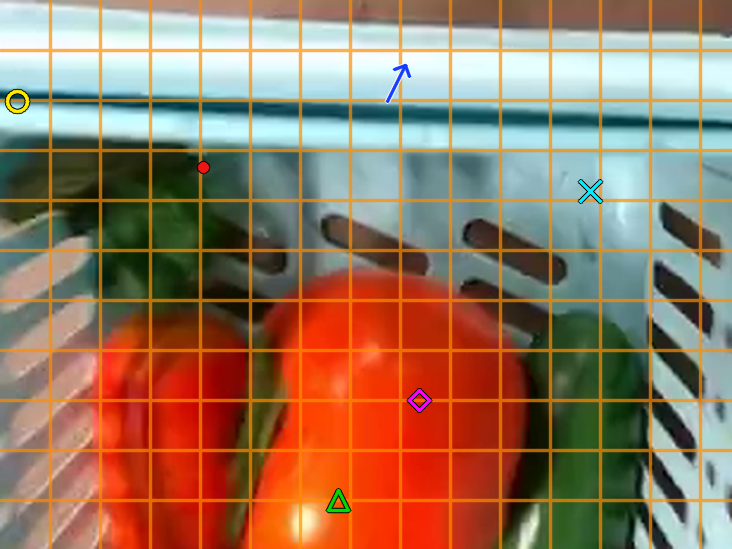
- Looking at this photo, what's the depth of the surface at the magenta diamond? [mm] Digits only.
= 201
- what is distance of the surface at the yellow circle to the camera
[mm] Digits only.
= 115
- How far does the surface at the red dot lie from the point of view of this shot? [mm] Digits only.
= 252
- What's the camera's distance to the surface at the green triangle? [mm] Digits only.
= 203
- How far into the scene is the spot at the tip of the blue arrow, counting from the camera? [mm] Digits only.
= 107
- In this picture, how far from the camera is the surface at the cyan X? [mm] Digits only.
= 260
